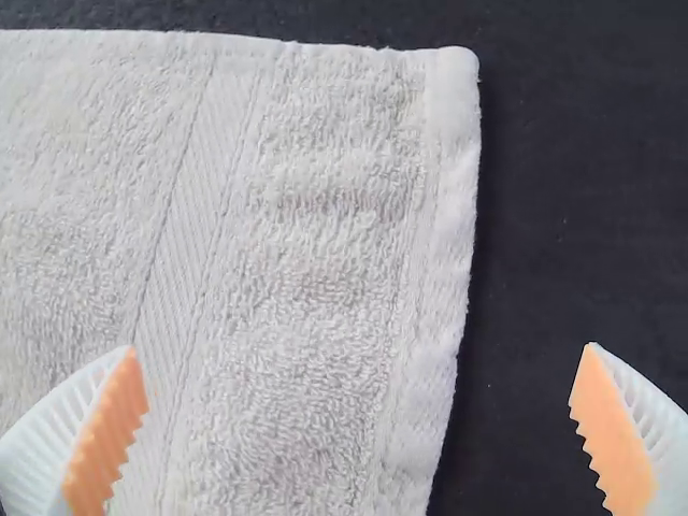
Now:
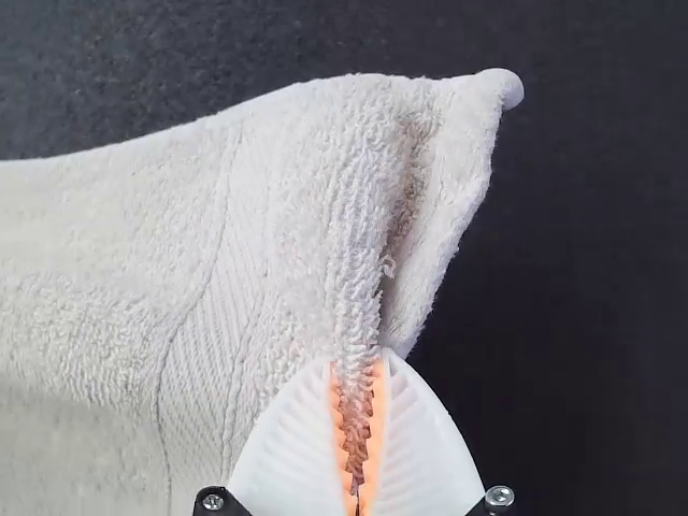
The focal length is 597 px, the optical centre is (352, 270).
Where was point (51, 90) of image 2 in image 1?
out of view
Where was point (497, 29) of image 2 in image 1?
out of view
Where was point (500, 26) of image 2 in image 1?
out of view
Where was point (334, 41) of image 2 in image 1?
out of view
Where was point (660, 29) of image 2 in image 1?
out of view
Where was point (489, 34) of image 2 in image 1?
out of view
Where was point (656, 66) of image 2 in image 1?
out of view
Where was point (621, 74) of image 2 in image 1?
out of view
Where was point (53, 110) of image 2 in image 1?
out of view
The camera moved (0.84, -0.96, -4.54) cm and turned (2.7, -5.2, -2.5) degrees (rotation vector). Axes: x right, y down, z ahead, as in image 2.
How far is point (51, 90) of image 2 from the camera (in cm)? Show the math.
Same point in image 1: out of view, so can't triangulate
Estimated depth: about 25.8 cm
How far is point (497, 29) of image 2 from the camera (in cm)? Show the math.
Same point in image 1: out of view, so can't triangulate
Estimated depth: about 23.9 cm
